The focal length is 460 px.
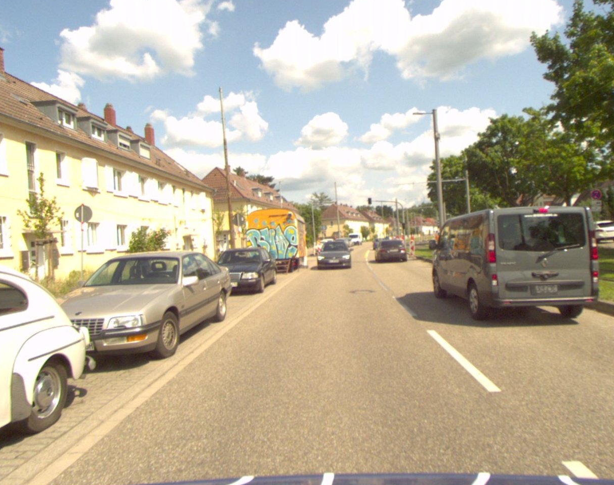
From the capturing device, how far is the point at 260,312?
10949 millimetres

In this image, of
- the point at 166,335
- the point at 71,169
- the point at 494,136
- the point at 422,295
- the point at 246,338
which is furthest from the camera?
the point at 494,136

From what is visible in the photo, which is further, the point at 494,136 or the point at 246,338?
the point at 494,136

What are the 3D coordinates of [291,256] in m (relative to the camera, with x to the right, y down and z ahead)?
(-0.70, 0.70, 21.94)

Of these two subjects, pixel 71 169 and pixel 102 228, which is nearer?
pixel 71 169

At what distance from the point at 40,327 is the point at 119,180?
75.8 feet

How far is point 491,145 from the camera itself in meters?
39.2

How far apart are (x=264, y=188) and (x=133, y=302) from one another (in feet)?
202

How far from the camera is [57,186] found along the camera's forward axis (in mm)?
19474

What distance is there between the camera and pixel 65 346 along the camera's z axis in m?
4.43

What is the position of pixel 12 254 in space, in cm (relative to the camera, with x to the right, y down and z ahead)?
(-1037, 44, 1680)

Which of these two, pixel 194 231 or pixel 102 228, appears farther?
pixel 194 231

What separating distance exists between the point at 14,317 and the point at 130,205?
22.7m

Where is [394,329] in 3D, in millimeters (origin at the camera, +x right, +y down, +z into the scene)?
(1612, 1592, 8293)

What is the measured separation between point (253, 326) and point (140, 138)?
31349 millimetres

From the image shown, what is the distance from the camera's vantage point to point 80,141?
2161cm

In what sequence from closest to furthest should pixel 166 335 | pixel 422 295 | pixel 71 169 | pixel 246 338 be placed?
pixel 166 335, pixel 246 338, pixel 422 295, pixel 71 169

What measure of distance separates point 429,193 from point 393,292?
54.2m

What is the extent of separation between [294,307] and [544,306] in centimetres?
631

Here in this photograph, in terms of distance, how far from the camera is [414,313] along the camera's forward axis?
32.5 ft

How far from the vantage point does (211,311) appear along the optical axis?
828cm

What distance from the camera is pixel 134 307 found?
6112 millimetres

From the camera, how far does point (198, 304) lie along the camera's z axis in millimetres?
7611
